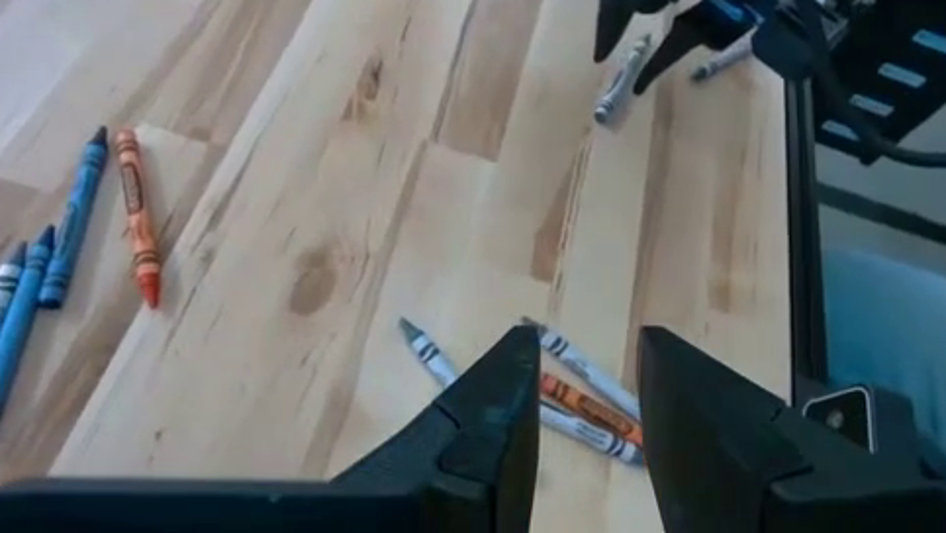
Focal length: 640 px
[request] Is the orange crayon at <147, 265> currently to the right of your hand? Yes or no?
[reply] No
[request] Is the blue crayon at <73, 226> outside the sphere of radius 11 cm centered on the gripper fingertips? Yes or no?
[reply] Yes
